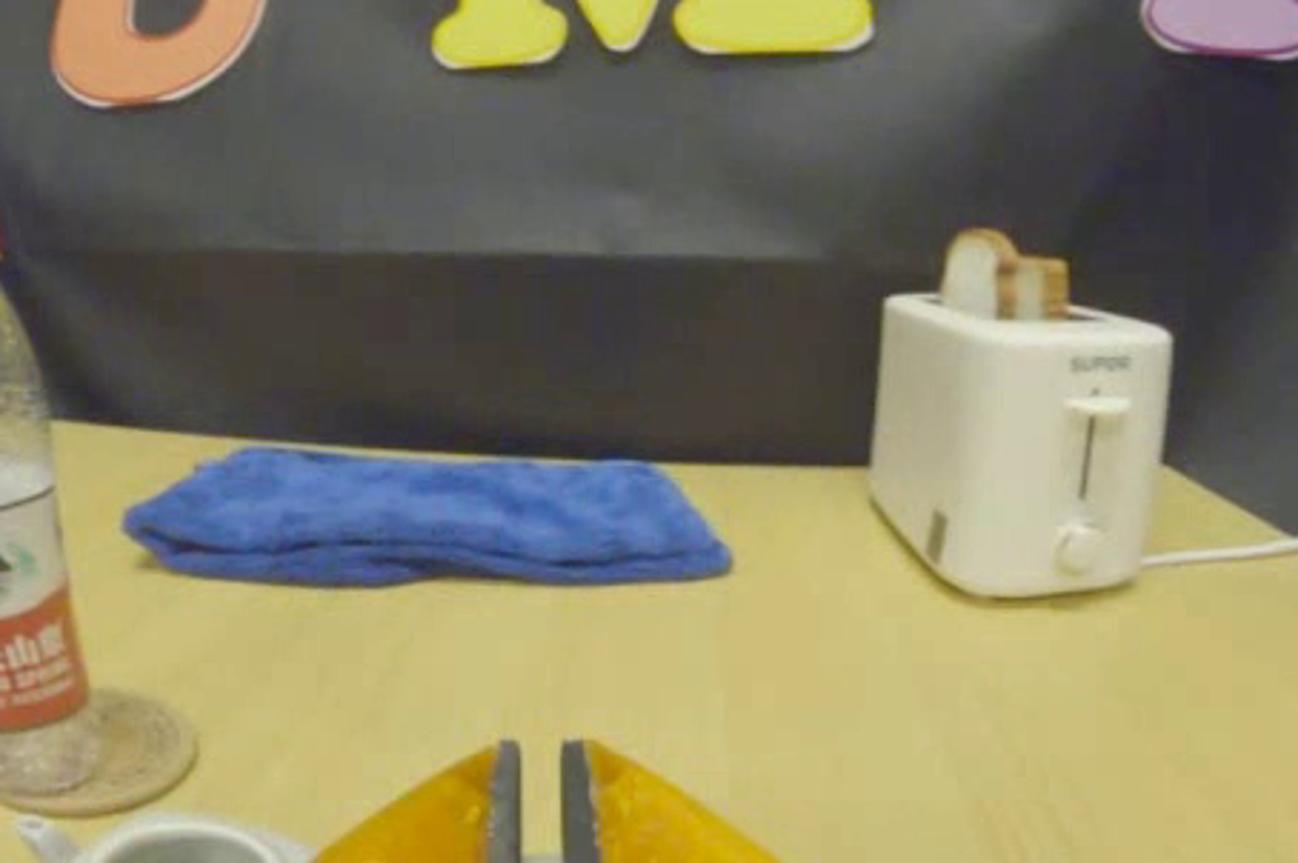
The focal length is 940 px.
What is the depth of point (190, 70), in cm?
86.0
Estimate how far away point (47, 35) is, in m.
0.878
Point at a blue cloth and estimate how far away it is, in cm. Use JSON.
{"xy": [284, 515], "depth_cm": 55.5}
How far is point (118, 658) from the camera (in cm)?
40.8
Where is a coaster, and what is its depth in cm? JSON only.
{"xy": [132, 724], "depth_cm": 33.6}
